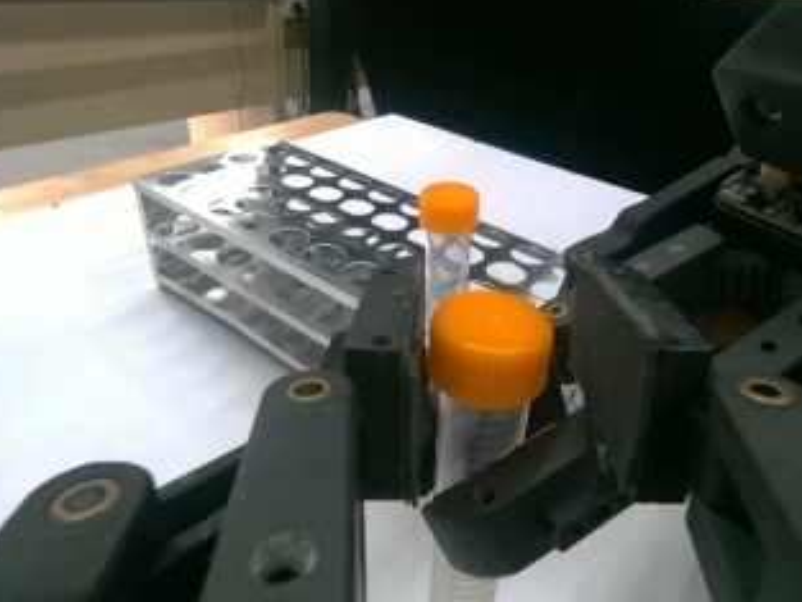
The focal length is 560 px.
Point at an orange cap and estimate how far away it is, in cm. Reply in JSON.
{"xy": [490, 349], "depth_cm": 9.0}
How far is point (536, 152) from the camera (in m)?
1.26
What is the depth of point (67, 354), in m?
0.29
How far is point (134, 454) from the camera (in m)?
0.24
